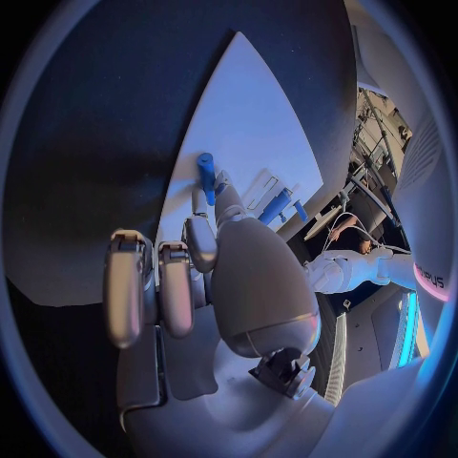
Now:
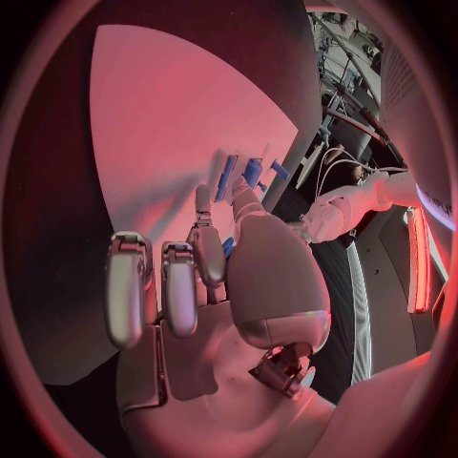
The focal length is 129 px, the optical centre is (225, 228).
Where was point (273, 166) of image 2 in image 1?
[295, 204]
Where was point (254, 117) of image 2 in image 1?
[295, 157]
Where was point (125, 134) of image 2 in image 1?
[219, 115]
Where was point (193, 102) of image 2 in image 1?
[265, 124]
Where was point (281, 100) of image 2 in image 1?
[317, 152]
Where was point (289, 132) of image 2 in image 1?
[316, 182]
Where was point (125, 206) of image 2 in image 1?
[190, 166]
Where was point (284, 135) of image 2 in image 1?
[311, 183]
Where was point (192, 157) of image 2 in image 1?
[247, 162]
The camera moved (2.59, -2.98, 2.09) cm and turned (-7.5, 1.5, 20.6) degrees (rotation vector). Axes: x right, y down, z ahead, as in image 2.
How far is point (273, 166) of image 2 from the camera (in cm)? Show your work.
Same point in image 1: (295, 204)
Lens distortion: too large to triangulate
Depth by eye ~ 24.9 cm
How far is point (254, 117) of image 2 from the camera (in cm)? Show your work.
Same point in image 1: (295, 157)
Lens distortion: too large to triangulate
Depth by eye ~ 13.1 cm
